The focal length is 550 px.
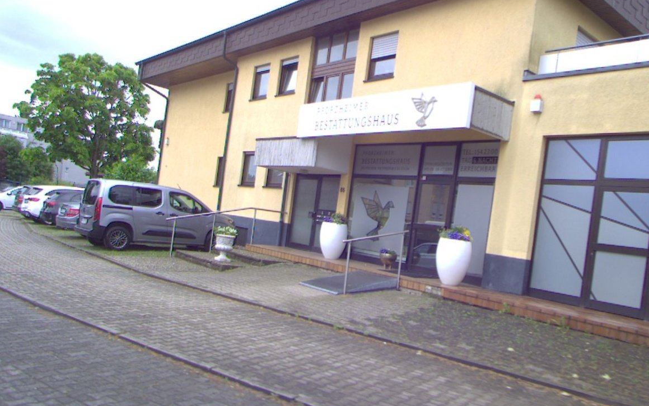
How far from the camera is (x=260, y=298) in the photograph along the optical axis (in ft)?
30.3

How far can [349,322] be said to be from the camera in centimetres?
785

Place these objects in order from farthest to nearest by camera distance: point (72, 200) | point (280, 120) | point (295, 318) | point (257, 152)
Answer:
1. point (72, 200)
2. point (280, 120)
3. point (257, 152)
4. point (295, 318)

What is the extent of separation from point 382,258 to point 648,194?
18.5 feet

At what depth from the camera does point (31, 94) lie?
1427 inches

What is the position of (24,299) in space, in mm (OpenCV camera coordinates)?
(-3979, 1252, 7666)

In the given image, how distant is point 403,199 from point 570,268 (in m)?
4.40

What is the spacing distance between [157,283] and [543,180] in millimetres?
7369

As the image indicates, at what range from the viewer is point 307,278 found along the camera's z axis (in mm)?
11541

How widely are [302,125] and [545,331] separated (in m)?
7.96

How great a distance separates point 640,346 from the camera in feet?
22.8

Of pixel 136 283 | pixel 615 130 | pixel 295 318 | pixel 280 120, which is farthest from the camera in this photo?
pixel 280 120

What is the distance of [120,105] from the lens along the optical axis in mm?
36407

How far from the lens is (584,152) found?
9.53m

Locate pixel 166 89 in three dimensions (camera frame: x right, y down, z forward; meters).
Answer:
(-7.55, -5.23, 27.62)

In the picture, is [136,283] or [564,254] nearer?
[564,254]

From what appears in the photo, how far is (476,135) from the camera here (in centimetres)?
1120

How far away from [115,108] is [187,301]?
32.5 metres

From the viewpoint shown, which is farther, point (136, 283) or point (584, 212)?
point (136, 283)

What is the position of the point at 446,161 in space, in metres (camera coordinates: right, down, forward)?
(2.66, -0.87, 11.94)

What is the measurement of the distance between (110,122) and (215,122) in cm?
1727

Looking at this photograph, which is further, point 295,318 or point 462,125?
point 462,125

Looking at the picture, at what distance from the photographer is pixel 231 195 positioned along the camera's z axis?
63.5 feet
